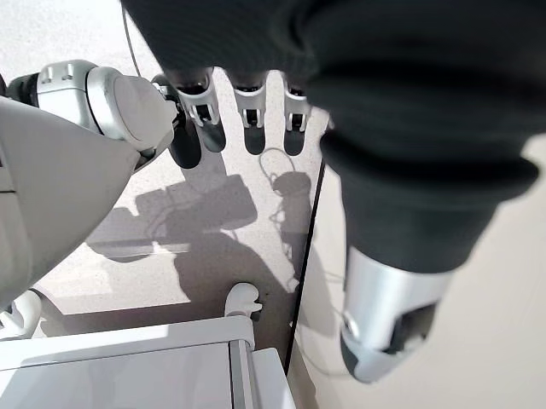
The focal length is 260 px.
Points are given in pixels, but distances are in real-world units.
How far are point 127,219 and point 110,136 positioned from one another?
18.82 inches

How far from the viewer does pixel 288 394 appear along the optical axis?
0.55 m

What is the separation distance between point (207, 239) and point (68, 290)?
394mm

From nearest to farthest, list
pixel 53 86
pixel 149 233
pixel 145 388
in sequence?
pixel 53 86 < pixel 145 388 < pixel 149 233

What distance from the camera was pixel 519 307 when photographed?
25.8 cm

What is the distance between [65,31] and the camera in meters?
0.50

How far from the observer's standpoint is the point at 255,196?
2.280 feet

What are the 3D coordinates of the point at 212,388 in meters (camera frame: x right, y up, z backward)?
(-0.107, -0.315, -0.512)

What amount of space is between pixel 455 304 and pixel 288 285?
50.9 centimetres

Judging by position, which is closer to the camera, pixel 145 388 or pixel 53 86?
pixel 53 86

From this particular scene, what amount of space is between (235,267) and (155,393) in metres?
0.34

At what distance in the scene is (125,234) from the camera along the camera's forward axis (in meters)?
0.69

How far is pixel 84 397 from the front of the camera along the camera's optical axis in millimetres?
487

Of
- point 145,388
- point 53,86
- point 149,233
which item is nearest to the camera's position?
point 53,86

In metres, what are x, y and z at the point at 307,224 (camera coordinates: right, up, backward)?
(0.110, 0.001, -0.738)

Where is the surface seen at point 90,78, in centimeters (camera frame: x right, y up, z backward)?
(-15.9, 13.1, -24.0)

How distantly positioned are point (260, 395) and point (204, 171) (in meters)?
0.51

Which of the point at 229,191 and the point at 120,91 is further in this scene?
the point at 229,191

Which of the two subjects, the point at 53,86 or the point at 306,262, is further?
the point at 306,262

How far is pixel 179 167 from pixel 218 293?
1.234ft

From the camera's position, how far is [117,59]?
53.4cm

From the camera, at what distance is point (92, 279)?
0.72m

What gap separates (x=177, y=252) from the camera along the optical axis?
0.72 metres
